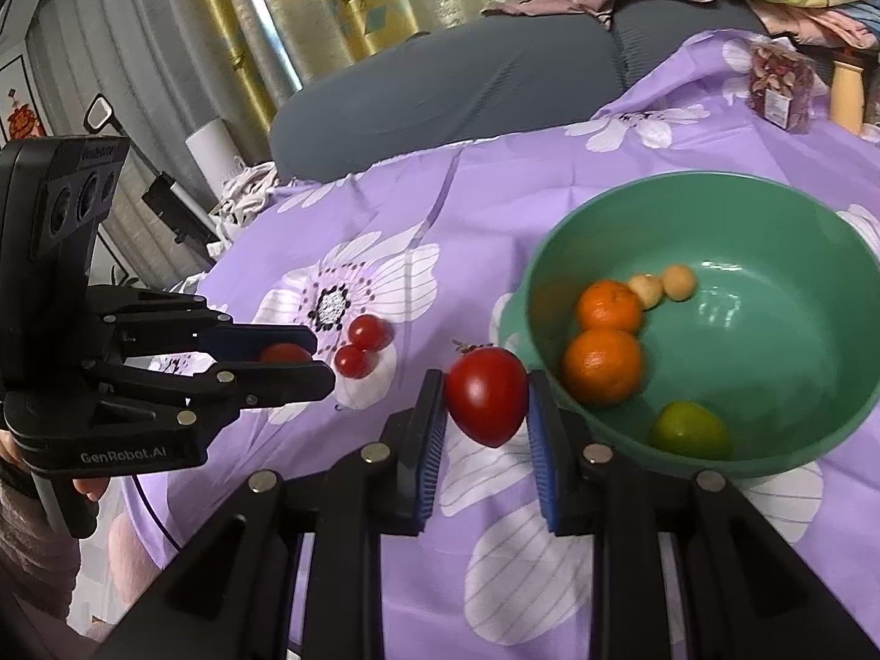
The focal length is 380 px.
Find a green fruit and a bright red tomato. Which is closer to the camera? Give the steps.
Green fruit: pixel (687, 429), depth ≈ 15.1 cm
Bright red tomato: pixel (485, 388), depth ≈ 10.6 cm
Comparison: 10.6 < 15.1
Answer: bright red tomato
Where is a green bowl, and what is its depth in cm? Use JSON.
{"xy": [782, 341], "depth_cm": 18.7}
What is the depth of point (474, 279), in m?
0.30
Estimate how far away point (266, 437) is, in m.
0.26
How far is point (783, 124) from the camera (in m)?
0.38
